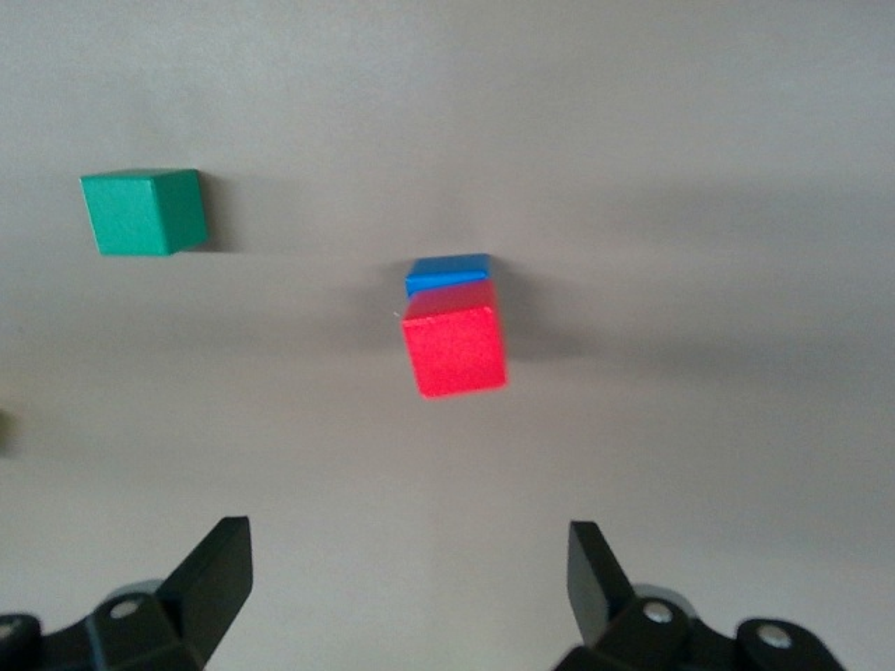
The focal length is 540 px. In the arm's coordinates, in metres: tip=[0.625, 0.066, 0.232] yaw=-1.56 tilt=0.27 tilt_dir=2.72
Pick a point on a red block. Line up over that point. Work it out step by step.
Red block: pixel (452, 322)
Going straight down, the gripper lands at: (455, 365)
Error right in the image: about -0.002 m
Error up in the image: about 0.023 m
Image right, in the arm's axes = (cos(yaw), sin(yaw)) = (cos(-1.56), sin(-1.56)) = (0.011, -1.000)
Image up, in the arm's axes = (-sin(yaw), cos(yaw)) = (1.000, 0.011)
Move = error right * image right + error up * image up = -0.002 * (0.011, -1.000) + 0.023 * (1.000, 0.011) = (0.023, 0.002) m
New position = tip + move = (0.625, 0.066) + (0.023, 0.002) = (0.648, 0.068) m
Length of the move = sqrt(0.023^2 + 0.002^2) = 0.023 m
Already lined up (within 0.02 m)? 0.023 >= 0.02, so no
